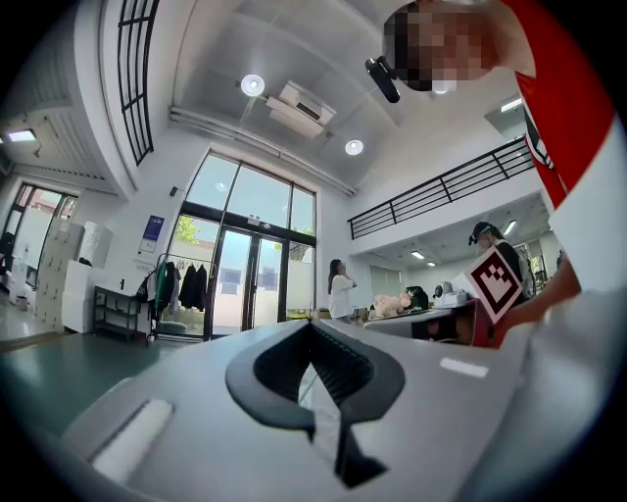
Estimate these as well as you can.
The spot at column 206, row 179 is at a depth of 2.86 m.
Relative to the camera, the spot at column 204, row 326 sits at a depth of 2.22 m.
Between the spot at column 336, row 213 and the spot at column 222, row 125, the more distant from the lens is the spot at column 336, row 213.
The nearer to the camera, of the spot at column 211, row 223 and the spot at column 449, row 236, is the spot at column 211, row 223.
Measured from the camera, the spot at column 428, row 241 is 3.87 m away.
